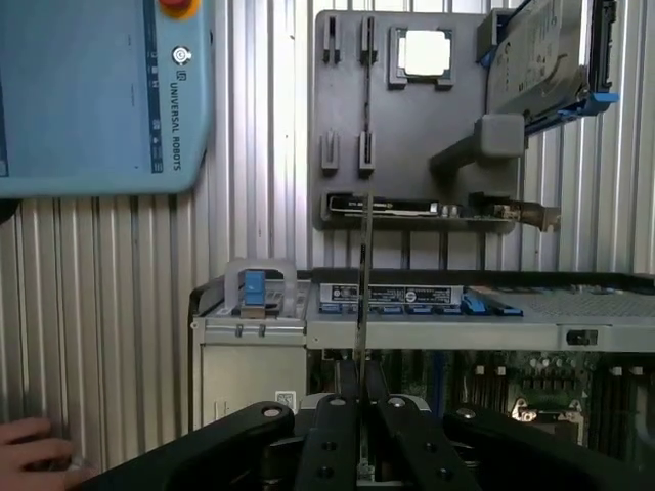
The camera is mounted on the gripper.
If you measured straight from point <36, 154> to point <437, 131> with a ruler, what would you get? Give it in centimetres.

38.6 cm

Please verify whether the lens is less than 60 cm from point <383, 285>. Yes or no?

Yes

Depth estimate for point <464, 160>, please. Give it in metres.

0.319 m

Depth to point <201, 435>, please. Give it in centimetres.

8.9 cm

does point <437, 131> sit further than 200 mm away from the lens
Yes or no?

Yes

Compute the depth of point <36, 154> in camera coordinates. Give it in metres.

0.374 m

